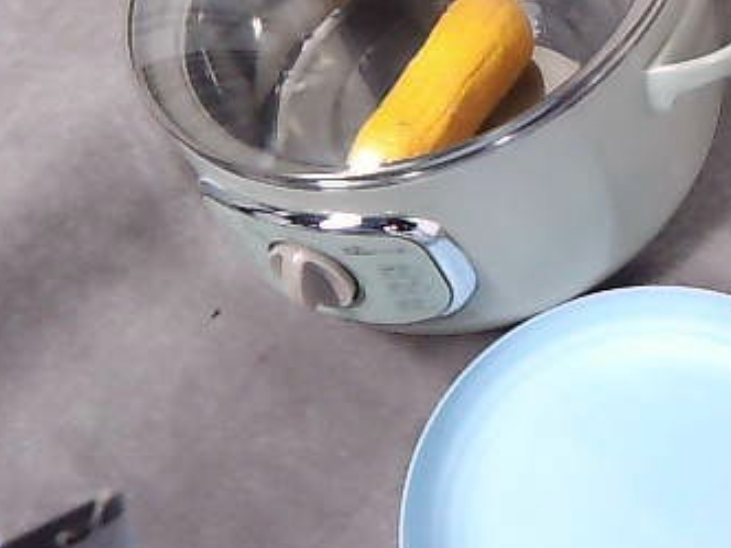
> Q: in the end effector's frame, how should the end effector translate to align with the lid at 267,40?
10.4 cm to the left and 2.8 cm up
> Could you estimate how far the corn is from the fingertips of the gripper?
34.2 cm
> What's the camera depth reading for the lid at 267,40?
48.6 cm
